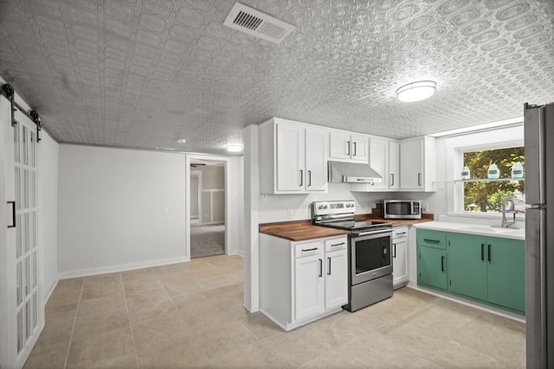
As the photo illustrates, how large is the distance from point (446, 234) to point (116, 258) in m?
5.27

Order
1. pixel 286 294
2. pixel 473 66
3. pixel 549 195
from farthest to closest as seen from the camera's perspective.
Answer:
pixel 286 294
pixel 473 66
pixel 549 195

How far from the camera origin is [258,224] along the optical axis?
328 cm

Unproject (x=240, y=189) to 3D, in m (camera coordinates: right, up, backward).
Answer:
(-0.82, -0.12, -5.92)

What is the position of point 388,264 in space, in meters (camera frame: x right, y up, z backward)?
(1.46, -1.06, -3.49)

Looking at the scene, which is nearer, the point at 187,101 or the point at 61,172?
the point at 187,101

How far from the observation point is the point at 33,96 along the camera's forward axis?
2258 mm

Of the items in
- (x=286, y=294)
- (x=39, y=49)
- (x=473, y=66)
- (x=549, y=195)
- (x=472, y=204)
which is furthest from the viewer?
(x=472, y=204)

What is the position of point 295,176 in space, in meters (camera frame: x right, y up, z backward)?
(0.22, 0.09, -3.16)

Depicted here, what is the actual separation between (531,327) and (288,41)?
196 cm

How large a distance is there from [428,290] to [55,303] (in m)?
4.90

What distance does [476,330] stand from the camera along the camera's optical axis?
2.69 m

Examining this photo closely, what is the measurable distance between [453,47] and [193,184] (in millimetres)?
10509

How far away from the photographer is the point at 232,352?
236 cm

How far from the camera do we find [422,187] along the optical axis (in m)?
4.16

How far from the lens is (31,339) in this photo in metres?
2.43

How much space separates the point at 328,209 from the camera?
3854 mm

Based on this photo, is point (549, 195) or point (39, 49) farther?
point (39, 49)

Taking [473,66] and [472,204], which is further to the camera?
[472,204]

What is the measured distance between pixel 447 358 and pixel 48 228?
4.88 m

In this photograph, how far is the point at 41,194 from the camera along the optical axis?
8.97 ft

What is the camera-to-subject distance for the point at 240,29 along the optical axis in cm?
137

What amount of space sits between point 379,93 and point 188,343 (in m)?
2.88
